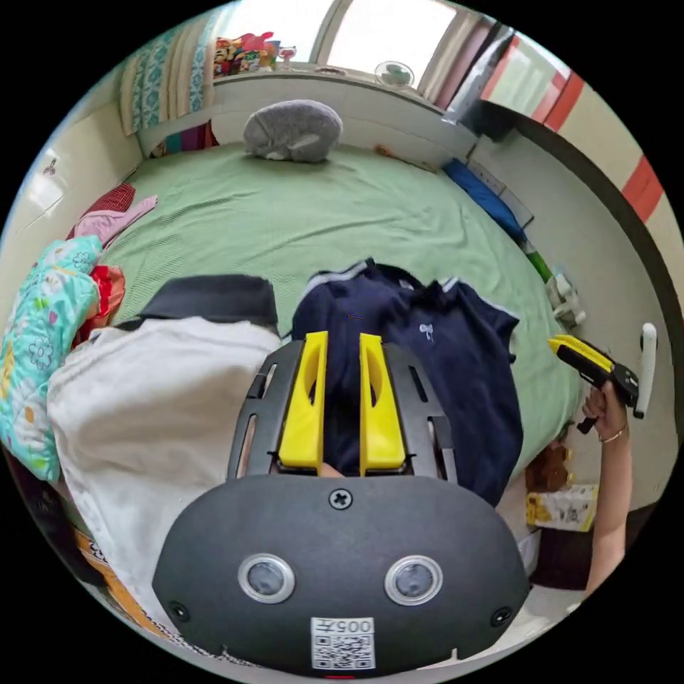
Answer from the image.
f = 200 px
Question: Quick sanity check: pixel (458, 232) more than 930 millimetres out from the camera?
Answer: No

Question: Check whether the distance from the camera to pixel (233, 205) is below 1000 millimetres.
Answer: Yes

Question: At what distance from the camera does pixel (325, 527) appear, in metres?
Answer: 0.039 metres

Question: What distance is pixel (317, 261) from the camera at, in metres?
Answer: 0.439 metres

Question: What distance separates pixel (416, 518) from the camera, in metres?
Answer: 0.040 metres

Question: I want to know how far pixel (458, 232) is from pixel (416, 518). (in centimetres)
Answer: 90.5 centimetres

